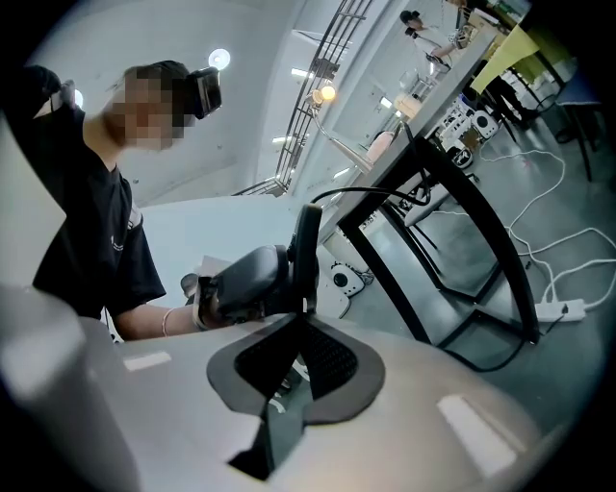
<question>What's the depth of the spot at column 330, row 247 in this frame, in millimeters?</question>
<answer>2024 millimeters, roughly.</answer>
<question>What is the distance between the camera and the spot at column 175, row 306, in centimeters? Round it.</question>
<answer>Roughly 132 centimeters.</answer>
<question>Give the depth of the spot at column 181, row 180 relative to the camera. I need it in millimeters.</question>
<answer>The camera is 4395 millimeters from the spot at column 181, row 180.</answer>
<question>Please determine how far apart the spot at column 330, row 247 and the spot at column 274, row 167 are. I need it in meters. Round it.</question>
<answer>Roughly 6.85 meters.</answer>
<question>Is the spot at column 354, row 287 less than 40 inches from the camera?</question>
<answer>No</answer>
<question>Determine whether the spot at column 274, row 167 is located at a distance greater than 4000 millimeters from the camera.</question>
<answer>Yes</answer>
